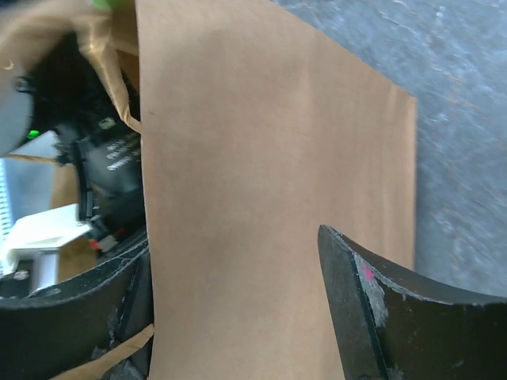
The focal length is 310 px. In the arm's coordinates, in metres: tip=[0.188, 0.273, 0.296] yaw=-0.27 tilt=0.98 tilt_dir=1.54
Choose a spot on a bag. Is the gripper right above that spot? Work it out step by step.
Bag: pixel (331, 142)
Going straight down, the gripper lands at: (318, 220)
Offset right in the picture ≈ 0.034 m
Offset up in the picture ≈ 0.061 m
Picture right, in the arm's axes = (cos(yaw), sin(yaw)) = (cos(-0.27), sin(-0.27)) = (0.964, -0.267)
Picture up, in the arm's axes = (-sin(yaw), cos(yaw)) = (0.267, 0.964)
Move = offset right × picture right + offset up × picture up = 0.034 × (0.964, -0.267) + 0.061 × (0.267, 0.964) = (0.049, 0.050) m
New position = tip + move = (0.188, 0.273) + (0.049, 0.050) = (0.237, 0.323) m
Length of the move = √(0.049² + 0.050²) = 0.070 m
Lined up (within 0.02 m)? 0.070 ≥ 0.02, so no
